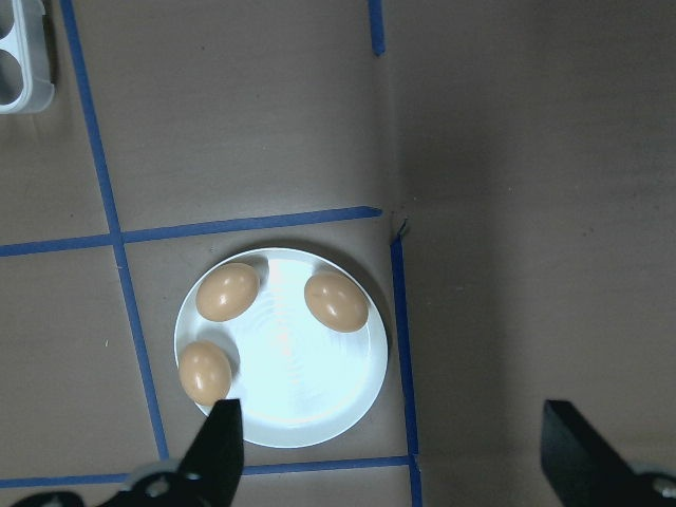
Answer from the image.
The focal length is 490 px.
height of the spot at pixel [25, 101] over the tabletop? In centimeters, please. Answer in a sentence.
It's 2.9 cm up.
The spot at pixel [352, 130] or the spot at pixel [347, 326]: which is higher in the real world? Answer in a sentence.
It's the spot at pixel [347, 326].
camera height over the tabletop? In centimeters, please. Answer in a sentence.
It's 39.8 cm up.
